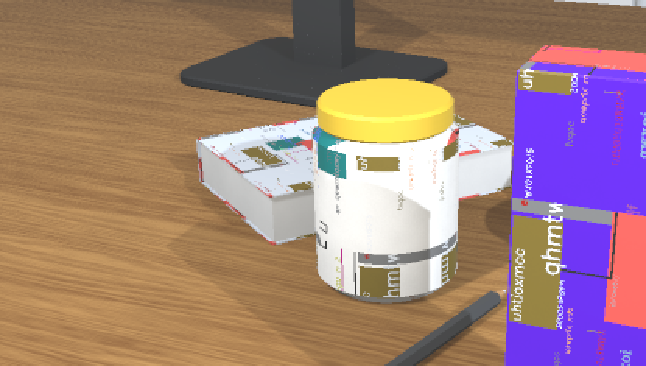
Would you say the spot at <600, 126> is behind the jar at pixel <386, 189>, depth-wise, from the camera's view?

No.

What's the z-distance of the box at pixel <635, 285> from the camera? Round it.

0.37 metres.

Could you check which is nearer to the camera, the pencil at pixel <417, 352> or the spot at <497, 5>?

The pencil at pixel <417, 352>.

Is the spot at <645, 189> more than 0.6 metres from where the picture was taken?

No.

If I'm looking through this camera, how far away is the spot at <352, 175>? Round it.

0.56 metres.

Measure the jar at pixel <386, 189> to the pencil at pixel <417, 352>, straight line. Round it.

0.09 metres.

